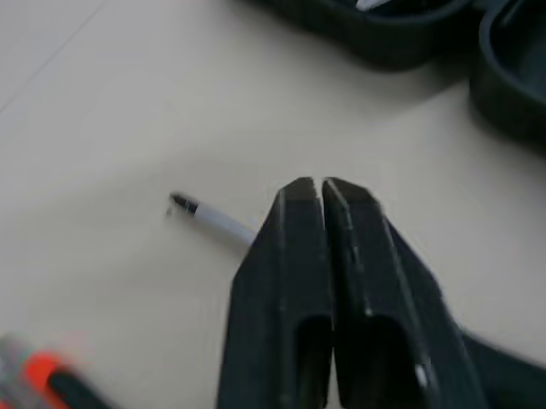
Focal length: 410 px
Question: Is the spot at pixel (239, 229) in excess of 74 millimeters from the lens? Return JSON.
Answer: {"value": true}

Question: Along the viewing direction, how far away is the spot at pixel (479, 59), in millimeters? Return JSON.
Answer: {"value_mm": 152}

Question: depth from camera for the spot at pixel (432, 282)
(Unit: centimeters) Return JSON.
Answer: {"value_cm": 6.1}

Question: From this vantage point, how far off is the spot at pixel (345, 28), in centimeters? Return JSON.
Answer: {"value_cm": 17.9}

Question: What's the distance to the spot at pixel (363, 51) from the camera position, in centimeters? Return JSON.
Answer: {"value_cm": 17.9}

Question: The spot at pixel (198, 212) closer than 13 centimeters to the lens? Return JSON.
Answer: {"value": false}

